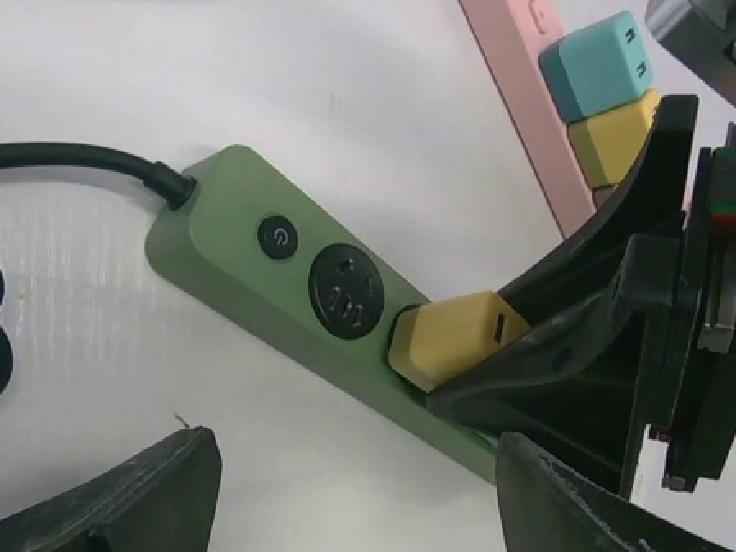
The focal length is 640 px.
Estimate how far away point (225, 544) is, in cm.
23.6
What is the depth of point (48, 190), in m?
0.199
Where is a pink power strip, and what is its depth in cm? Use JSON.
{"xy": [507, 4], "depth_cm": 33.2}
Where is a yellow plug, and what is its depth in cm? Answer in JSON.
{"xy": [441, 339], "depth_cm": 23.1}
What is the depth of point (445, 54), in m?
0.335
